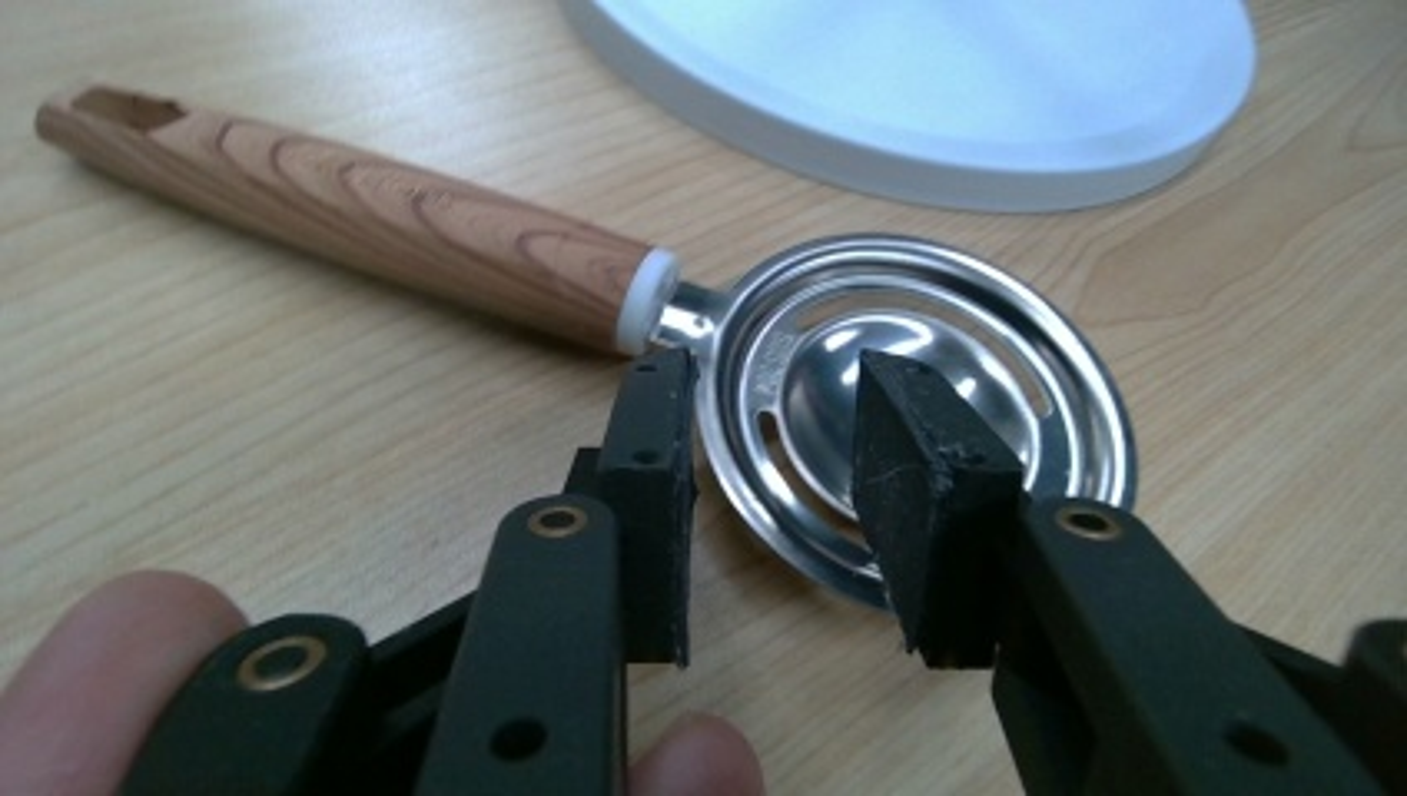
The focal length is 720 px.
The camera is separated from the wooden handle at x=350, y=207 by 120 millimeters.
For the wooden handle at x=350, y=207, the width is 19 millimeters.
